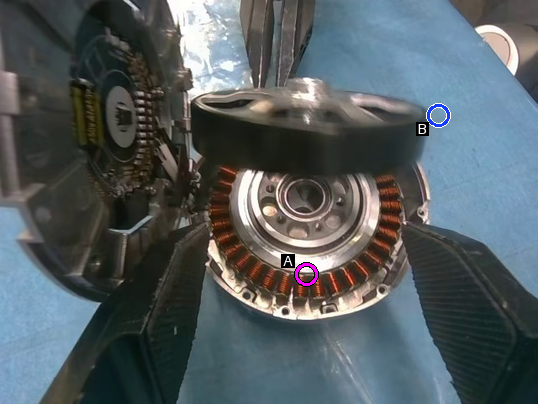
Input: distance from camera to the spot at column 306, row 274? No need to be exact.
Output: I'd say 126 mm.
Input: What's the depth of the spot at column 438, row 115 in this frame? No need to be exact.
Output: 182 mm.
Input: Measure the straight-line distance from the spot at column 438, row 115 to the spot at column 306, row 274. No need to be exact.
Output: roughly 124 mm
